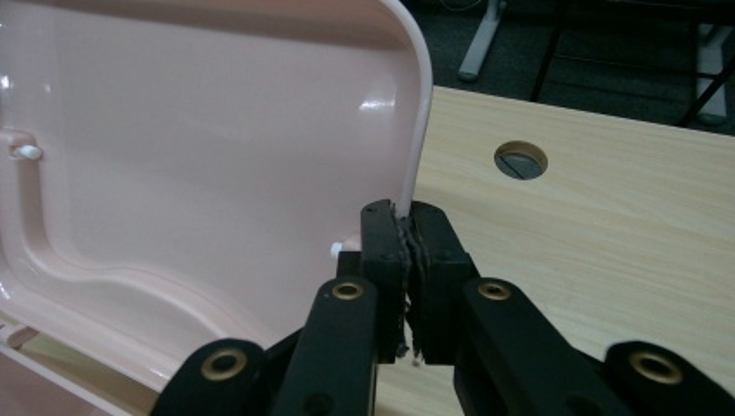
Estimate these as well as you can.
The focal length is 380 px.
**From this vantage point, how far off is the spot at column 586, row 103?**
Somewhere near 48.6 in.

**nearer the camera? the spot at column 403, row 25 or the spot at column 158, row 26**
The spot at column 403, row 25, by the look of it.

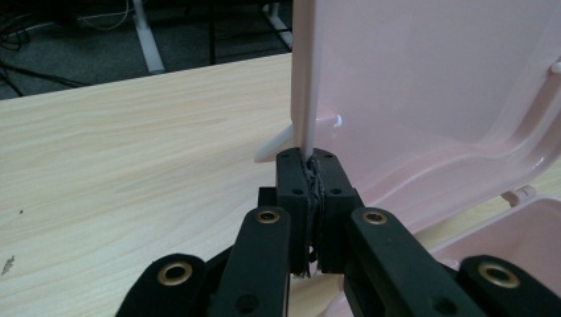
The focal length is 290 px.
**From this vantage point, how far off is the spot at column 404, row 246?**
Somewhere near 2.4 in.

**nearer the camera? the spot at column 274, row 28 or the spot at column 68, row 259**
The spot at column 68, row 259, by the look of it.

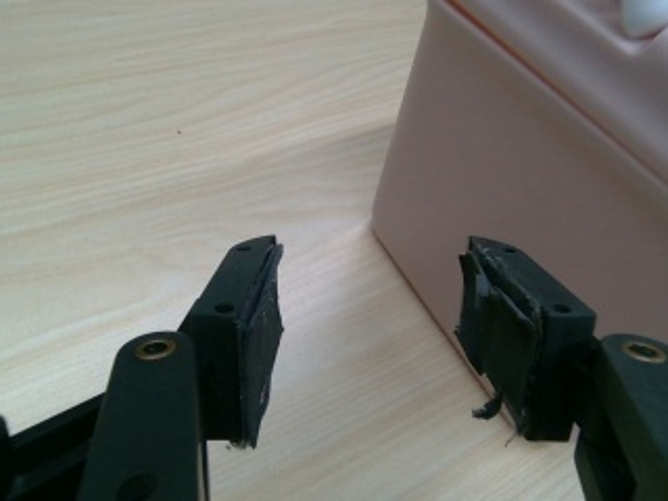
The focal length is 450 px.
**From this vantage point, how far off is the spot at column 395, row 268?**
Somewhere near 9.5 in.

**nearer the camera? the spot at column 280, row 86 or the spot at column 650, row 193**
The spot at column 650, row 193, by the look of it.

